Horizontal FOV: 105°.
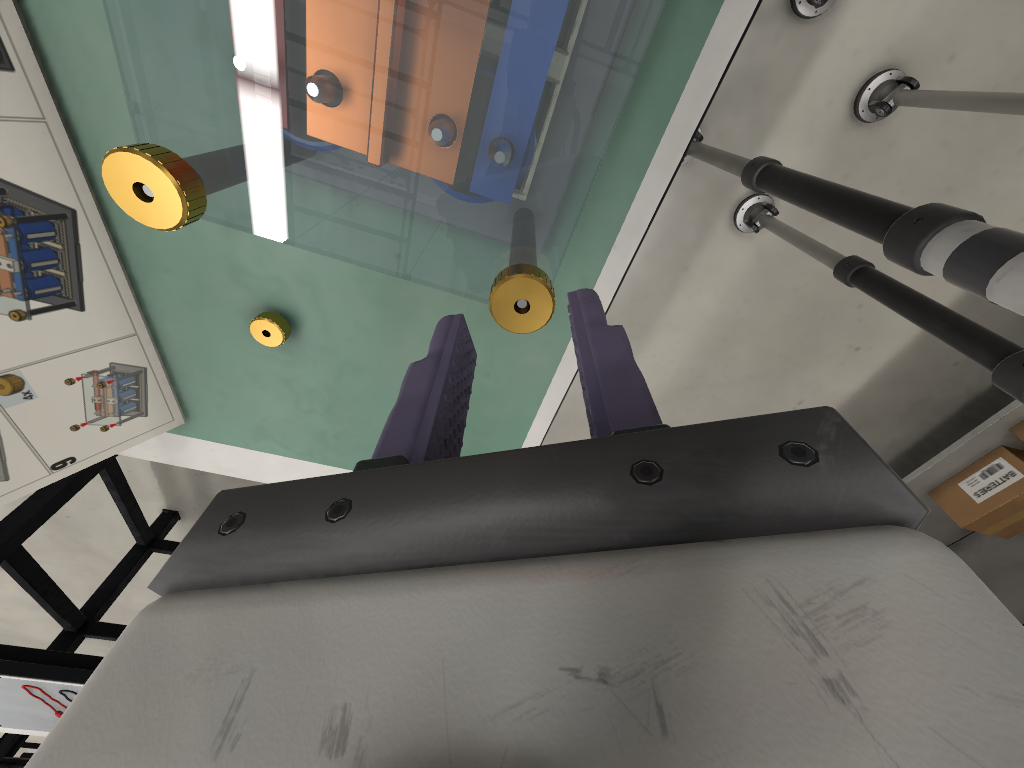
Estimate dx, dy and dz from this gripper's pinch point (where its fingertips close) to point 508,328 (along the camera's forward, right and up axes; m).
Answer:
(0.016, -0.004, 0.001)

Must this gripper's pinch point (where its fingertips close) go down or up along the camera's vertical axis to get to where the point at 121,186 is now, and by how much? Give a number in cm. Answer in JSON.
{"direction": "up", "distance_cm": 4.6}

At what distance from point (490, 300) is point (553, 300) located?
26 millimetres

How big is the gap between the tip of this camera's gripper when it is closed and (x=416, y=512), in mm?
100

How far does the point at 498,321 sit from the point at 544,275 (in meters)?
0.027

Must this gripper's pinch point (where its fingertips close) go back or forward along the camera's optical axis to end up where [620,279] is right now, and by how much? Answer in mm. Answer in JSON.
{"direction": "forward", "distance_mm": 147}

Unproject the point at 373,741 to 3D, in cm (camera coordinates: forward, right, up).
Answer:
(4.0, -1.4, -3.6)

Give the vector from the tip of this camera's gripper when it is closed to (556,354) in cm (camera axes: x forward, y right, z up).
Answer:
(18.9, 3.6, 0.3)

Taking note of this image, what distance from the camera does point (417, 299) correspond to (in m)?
0.313

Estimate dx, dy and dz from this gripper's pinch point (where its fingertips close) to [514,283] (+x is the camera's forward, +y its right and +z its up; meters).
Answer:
(0.004, -0.002, 0.017)

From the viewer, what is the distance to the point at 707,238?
109.2 cm

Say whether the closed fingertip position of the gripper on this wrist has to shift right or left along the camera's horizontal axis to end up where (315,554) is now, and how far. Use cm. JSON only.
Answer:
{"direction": "left", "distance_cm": 3.3}

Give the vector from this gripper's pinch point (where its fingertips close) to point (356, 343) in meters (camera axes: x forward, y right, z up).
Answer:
(0.189, -0.137, 0.012)

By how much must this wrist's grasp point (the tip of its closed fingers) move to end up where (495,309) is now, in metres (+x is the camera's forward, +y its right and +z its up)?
(0.011, -0.010, 0.008)

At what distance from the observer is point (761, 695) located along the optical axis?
0.118ft

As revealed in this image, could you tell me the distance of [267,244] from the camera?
28.9 centimetres

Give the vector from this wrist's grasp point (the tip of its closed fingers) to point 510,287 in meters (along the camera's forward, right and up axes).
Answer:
(0.005, -0.004, 0.016)

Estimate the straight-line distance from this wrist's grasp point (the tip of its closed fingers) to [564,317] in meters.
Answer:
0.175

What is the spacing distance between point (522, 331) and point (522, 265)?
2.7 cm

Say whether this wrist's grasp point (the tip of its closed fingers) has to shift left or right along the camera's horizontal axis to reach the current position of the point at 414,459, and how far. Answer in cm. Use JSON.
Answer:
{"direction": "left", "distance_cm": 2.5}
